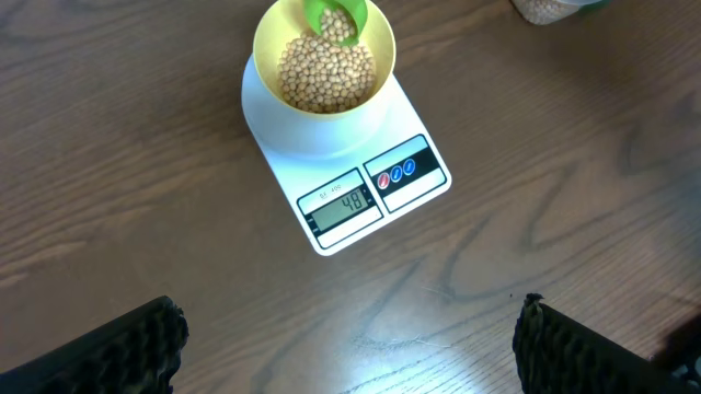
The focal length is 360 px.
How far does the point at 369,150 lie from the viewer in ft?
1.13

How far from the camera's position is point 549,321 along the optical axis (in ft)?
0.28

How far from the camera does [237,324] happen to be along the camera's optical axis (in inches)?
13.32

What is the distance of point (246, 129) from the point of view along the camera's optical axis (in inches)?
14.50

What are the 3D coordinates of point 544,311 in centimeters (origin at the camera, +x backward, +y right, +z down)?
(-8.8, 4.8, 2.8)

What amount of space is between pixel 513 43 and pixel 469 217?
0.20m

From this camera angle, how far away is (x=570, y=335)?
77 mm

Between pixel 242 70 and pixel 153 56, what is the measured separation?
0.319ft

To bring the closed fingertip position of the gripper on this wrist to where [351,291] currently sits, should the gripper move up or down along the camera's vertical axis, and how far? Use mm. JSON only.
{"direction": "down", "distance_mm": 58}

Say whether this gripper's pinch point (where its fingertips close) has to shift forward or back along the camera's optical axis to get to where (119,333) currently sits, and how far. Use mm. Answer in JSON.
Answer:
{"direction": "back", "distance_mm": 21}

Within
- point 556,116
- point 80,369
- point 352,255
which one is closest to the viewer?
point 80,369

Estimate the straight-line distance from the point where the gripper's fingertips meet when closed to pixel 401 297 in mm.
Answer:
264

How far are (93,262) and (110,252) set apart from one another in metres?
0.02

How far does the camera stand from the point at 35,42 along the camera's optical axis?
37.7 centimetres

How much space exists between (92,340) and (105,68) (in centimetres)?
40.8

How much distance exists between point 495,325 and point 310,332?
18.0cm

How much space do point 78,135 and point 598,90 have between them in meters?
0.56

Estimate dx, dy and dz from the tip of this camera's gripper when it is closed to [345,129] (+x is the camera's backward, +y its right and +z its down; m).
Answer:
(-0.231, -0.006, -0.096)

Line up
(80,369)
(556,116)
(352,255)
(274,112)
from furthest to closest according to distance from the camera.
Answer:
(556,116), (352,255), (274,112), (80,369)

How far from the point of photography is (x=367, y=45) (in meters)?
0.34

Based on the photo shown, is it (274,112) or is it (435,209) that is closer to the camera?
(274,112)

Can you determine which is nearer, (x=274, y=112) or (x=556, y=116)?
(x=274, y=112)

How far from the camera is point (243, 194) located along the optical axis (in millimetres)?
358

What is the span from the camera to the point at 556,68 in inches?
15.33

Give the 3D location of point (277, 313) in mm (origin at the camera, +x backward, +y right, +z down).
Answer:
(-341, -73, 111)

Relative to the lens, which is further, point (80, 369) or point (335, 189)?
point (335, 189)

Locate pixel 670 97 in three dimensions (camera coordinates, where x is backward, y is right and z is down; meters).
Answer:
(-0.388, 0.349, -0.110)
